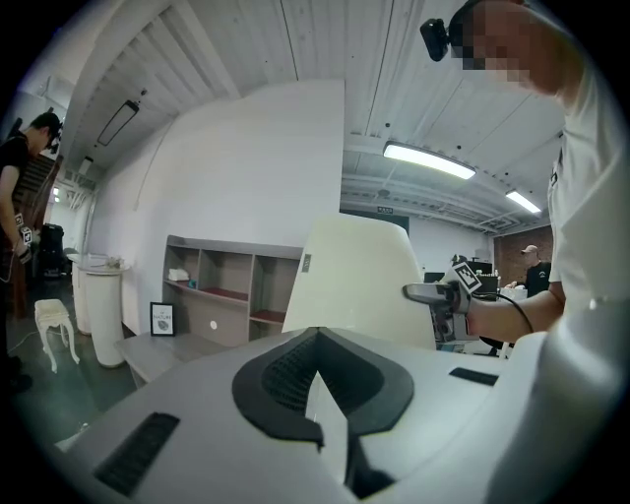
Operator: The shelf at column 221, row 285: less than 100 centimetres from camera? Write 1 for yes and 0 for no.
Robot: 1
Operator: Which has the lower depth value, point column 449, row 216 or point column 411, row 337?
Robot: Point column 411, row 337.
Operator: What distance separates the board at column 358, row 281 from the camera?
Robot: 23.9 centimetres.
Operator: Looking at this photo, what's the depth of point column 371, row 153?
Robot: 159.6 centimetres.
